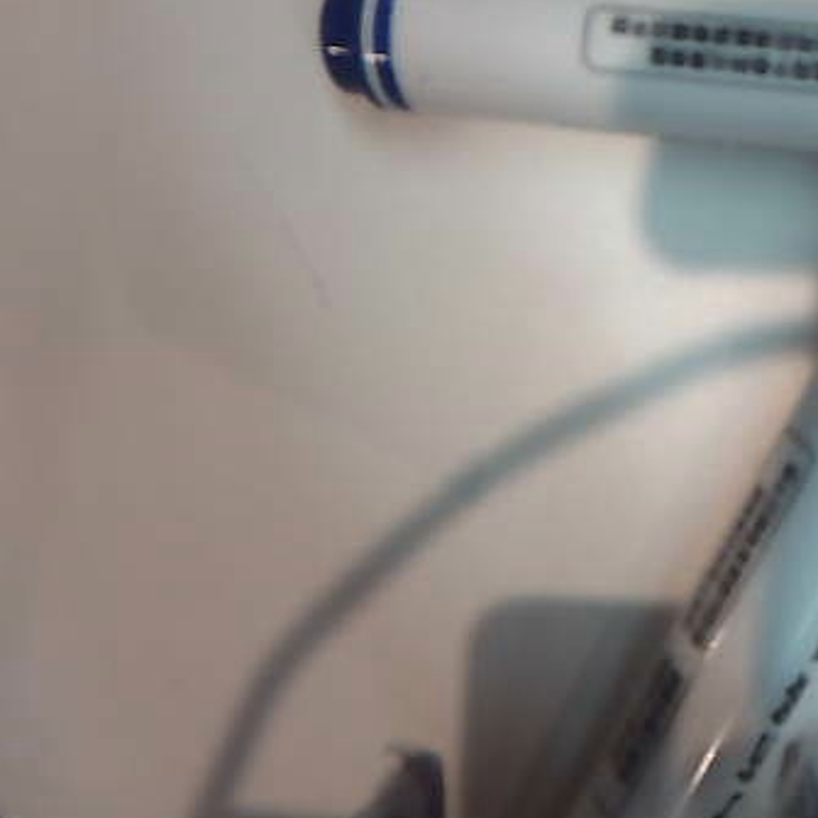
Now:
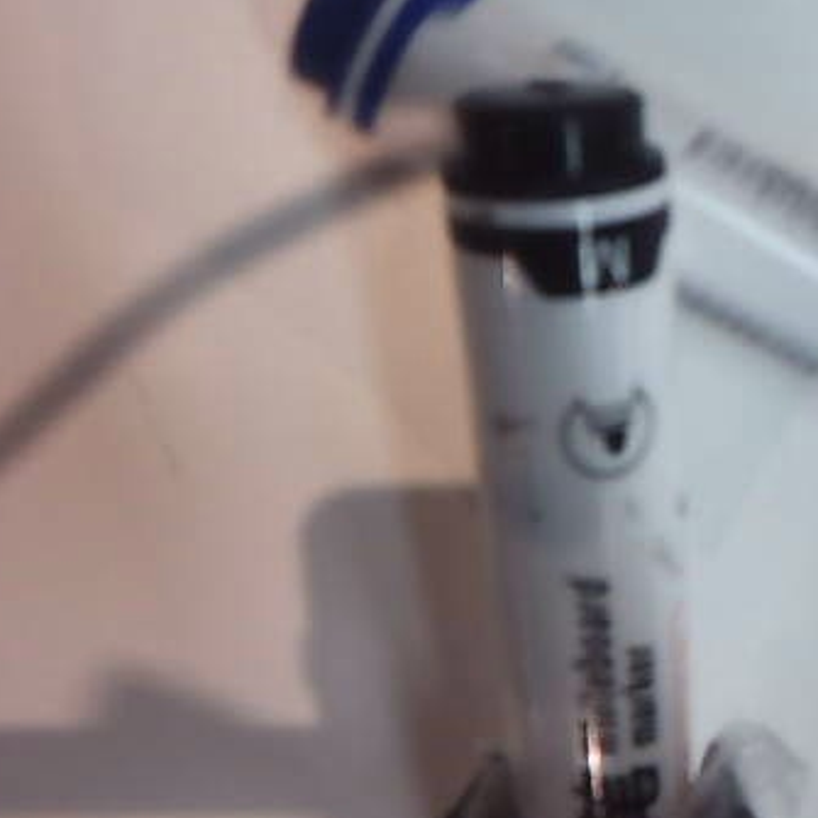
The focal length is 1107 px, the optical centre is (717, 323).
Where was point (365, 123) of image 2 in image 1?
moved
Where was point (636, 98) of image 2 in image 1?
moved
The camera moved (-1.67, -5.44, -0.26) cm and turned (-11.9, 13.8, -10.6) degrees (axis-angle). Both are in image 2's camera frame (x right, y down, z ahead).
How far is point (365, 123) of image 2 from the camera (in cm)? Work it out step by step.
Match in image 1: it moved, so can't triangulate
Depth by eye ≈ 9.5 cm
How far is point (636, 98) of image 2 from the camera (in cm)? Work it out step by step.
Match in image 1: it moved, so can't triangulate
Depth by eye ≈ 7.5 cm
